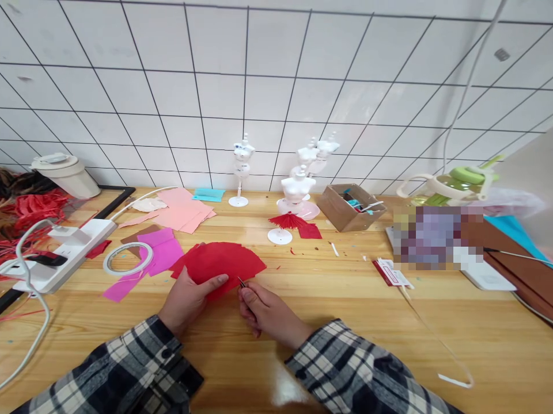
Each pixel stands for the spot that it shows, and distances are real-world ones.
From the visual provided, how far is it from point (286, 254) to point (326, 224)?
0.186m

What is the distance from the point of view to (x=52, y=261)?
26.8 centimetres

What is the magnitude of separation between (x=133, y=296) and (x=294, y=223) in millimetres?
360

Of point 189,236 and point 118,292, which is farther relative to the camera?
point 189,236

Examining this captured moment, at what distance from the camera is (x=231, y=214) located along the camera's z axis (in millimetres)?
513

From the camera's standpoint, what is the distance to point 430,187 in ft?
1.648

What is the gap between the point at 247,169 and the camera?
1.478 ft

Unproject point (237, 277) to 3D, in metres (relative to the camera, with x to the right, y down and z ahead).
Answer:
(-0.066, 0.159, 0.294)

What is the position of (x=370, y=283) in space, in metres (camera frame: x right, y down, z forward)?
(0.193, 0.213, 0.411)

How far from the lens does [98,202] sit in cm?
46.1

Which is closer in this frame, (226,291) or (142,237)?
(226,291)

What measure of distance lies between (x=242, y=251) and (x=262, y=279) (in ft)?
0.296

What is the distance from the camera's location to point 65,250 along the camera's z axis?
0.304 metres

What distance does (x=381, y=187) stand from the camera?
69.7 centimetres

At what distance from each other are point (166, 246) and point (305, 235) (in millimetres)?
348

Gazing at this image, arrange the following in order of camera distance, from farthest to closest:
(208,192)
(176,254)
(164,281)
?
(208,192) > (176,254) > (164,281)

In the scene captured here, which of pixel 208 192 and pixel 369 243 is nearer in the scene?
pixel 369 243

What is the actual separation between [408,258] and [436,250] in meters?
0.054

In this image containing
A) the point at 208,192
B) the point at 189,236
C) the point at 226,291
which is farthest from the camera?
the point at 208,192

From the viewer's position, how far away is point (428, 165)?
618 mm

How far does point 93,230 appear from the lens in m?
0.348

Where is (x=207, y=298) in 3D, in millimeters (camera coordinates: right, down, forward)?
(-115, 202, 279)

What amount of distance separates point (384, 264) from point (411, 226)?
0.126 meters
